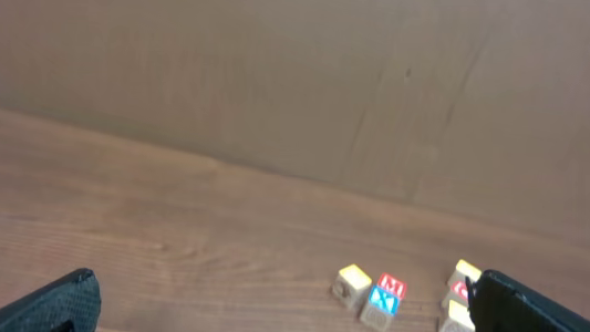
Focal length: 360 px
Estimate, in the real 3D scene, the distance from the surface at (520, 121) to the surface at (184, 328). (Unit: millimetres) Return JSON.

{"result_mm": 636}

Is the surface at (206, 231) or the surface at (238, 323) the nearer one? Return JSON.

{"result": "surface at (238, 323)"}

I need to know if the surface at (417, 81) is closer than 900mm to the camera. Return JSON.

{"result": true}

